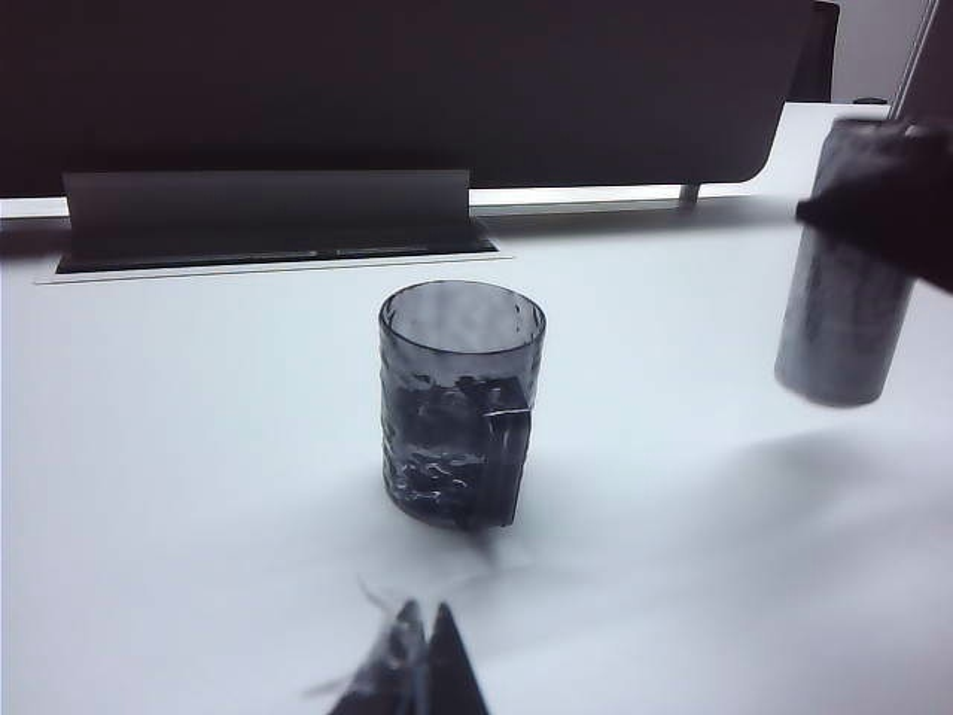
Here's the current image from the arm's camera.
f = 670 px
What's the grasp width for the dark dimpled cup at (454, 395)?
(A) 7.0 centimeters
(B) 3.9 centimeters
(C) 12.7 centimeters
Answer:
A
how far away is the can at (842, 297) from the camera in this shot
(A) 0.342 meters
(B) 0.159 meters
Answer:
A
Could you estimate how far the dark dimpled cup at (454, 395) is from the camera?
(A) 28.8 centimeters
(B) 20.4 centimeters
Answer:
A
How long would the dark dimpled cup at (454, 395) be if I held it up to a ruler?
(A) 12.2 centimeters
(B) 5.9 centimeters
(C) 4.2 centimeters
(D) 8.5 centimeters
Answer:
A
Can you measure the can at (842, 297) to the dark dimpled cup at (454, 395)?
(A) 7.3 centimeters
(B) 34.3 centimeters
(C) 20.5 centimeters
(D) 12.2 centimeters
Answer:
C
